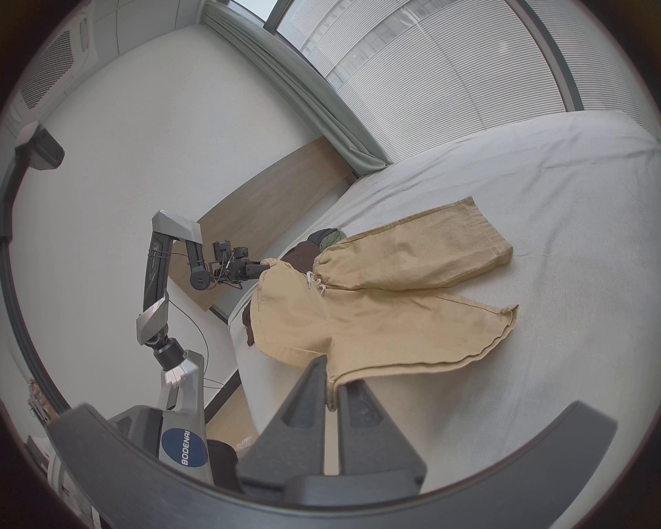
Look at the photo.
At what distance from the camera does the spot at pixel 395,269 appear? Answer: 0.315m
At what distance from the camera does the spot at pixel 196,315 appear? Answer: 0.875m
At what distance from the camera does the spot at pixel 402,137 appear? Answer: 1.042m
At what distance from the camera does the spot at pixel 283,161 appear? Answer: 1.110m
